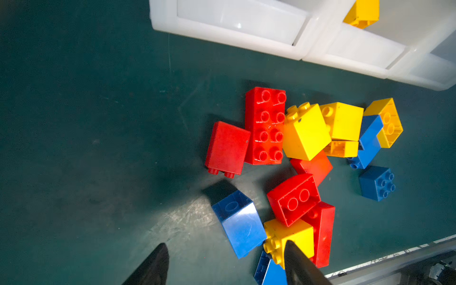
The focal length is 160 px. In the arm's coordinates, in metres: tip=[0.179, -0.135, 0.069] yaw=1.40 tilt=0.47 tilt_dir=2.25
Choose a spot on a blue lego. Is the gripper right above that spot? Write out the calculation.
Blue lego: pixel (235, 210)
Where the gripper would land: (202, 202)
Gap right in the picture ~ 0.023 m
Gap up in the picture ~ 0.000 m
Picture right, in the arm's axes = (cos(yaw), sin(yaw)) = (cos(1.40), sin(1.40)) = (0.170, 0.985)
Picture up, in the arm's axes = (-sin(yaw), cos(yaw)) = (-0.985, 0.170)
Move = gap right * picture right + gap up * picture up = 0.023 * (0.170, 0.985) + 0.000 * (-0.985, 0.170) = (0.004, 0.023) m
New position = tip + move = (0.179, -0.135) + (0.004, 0.023) = (0.183, -0.112) m
Distance to move = sqrt(0.004**2 + 0.023**2) = 0.023 m
Lined up (within 0.02 m)? 0.023 >= 0.02, so no
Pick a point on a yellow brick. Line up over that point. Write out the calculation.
Yellow brick: pixel (306, 135)
Where the gripper would land: (202, 202)
Gap right in the picture ~ 0.090 m
Gap up in the picture ~ 0.059 m
Picture right, in the arm's axes = (cos(yaw), sin(yaw)) = (cos(1.40), sin(1.40)) = (0.170, 0.985)
Picture up, in the arm's axes = (-sin(yaw), cos(yaw)) = (-0.985, 0.170)
Move = gap right * picture right + gap up * picture up = 0.090 * (0.170, 0.985) + 0.059 * (-0.985, 0.170) = (-0.043, 0.099) m
New position = tip + move = (0.179, -0.135) + (-0.043, 0.099) = (0.136, -0.036) m
Distance to move = sqrt((-0.043)**2 + 0.099**2) = 0.108 m
Lined up before moving (within 0.02 m)? 0.108 >= 0.02, so no
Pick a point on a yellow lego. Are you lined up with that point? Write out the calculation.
Yellow lego: pixel (382, 107)
Where the gripper would land: (202, 202)
Gap right in the picture ~ 0.212 m
Gap up in the picture ~ 0.089 m
Picture right, in the arm's axes = (cos(yaw), sin(yaw)) = (cos(1.40), sin(1.40)) = (0.170, 0.985)
Picture up, in the arm's axes = (-sin(yaw), cos(yaw)) = (-0.985, 0.170)
Move = gap right * picture right + gap up * picture up = 0.212 * (0.170, 0.985) + 0.089 * (-0.985, 0.170) = (-0.052, 0.224) m
New position = tip + move = (0.179, -0.135) + (-0.052, 0.224) = (0.127, 0.089) m
Distance to move = sqrt((-0.052)**2 + 0.224**2) = 0.230 m
Lined up (within 0.02 m)? 0.230 >= 0.02, so no
